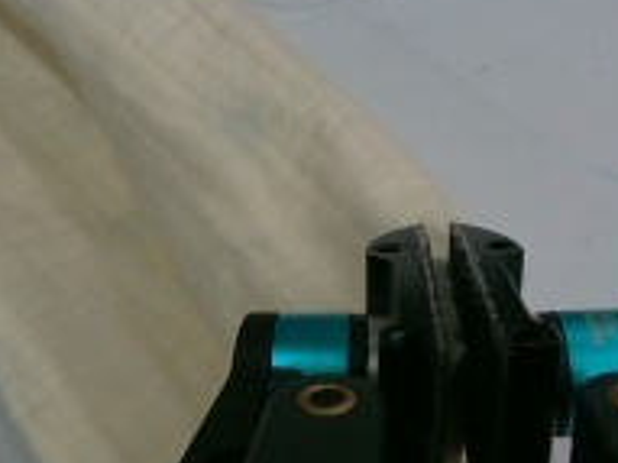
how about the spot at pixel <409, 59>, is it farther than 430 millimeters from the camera No
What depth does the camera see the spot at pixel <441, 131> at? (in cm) 21.2
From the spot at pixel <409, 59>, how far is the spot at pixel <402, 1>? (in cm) 3.5
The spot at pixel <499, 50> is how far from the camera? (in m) 0.238
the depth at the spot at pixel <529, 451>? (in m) 0.075
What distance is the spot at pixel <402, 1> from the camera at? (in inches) 10.1
